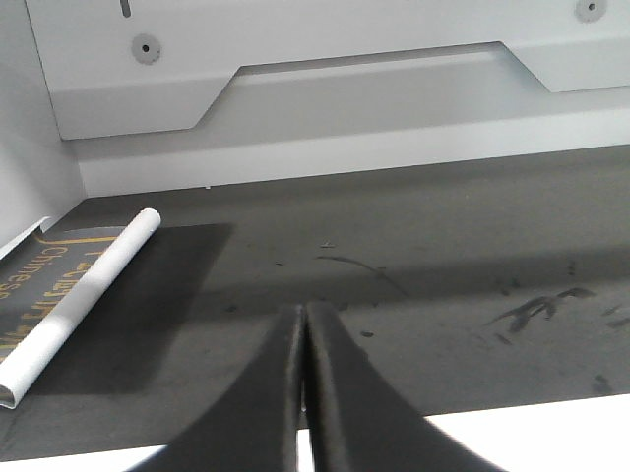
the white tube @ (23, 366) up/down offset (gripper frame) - 21 cm down.
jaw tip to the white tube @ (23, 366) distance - 41 cm.
